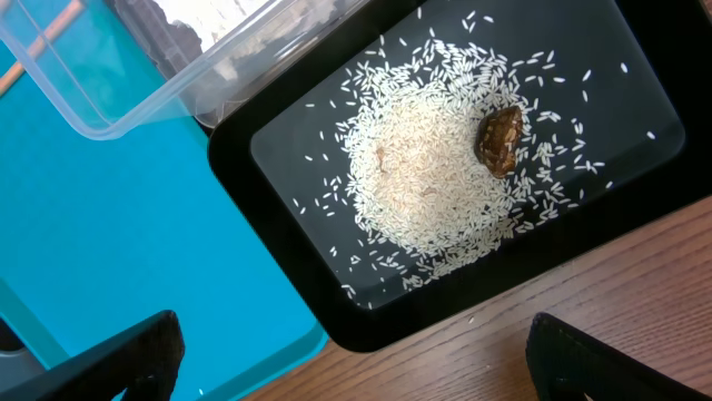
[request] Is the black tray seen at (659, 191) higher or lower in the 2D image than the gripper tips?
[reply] In the 2D image, the black tray seen at (659, 191) appears higher than the gripper tips.
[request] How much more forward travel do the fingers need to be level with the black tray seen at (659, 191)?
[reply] 5.0 in in the pointing direction.
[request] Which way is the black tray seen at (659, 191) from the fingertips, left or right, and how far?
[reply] Close to 7.2 in right.
